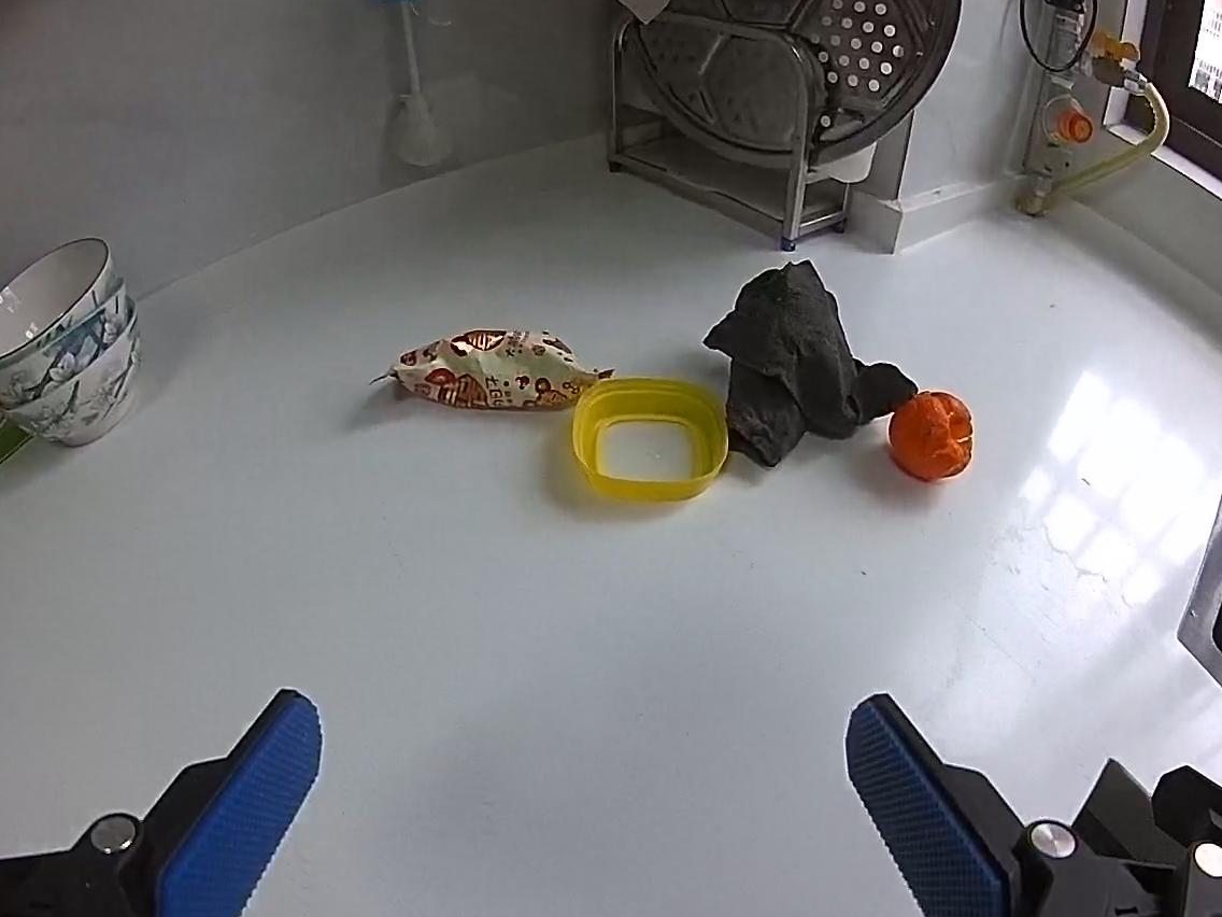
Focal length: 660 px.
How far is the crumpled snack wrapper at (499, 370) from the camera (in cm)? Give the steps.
Actual size: about 4.2 cm
Edge pixels: (499, 329), (499, 410)
Apparent size = 410 - 329 = 81 px
Depth = focal length * actual size / apparent size = 660 * 4.2 / 81 = 34.2 cm
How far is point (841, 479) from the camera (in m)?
0.306
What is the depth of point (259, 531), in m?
0.293
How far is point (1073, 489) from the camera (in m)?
0.298
